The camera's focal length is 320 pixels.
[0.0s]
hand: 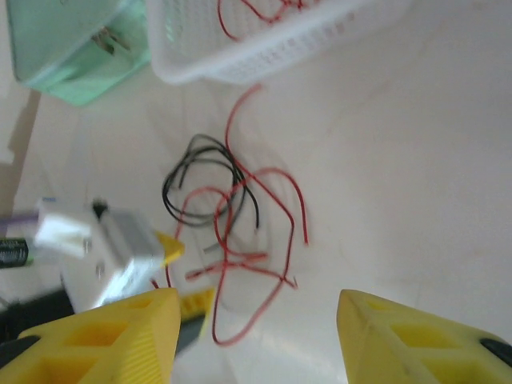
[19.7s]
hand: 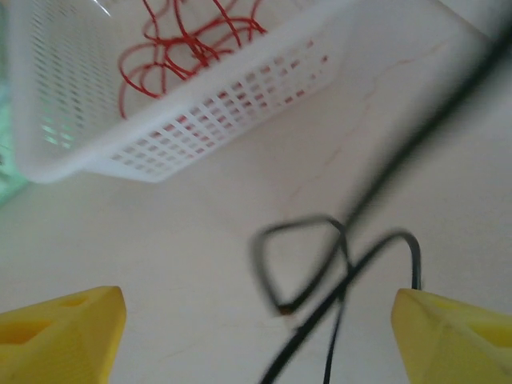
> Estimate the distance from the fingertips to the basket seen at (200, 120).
approx. 0.147 m
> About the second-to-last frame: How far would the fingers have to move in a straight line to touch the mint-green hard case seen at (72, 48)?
approx. 0.431 m
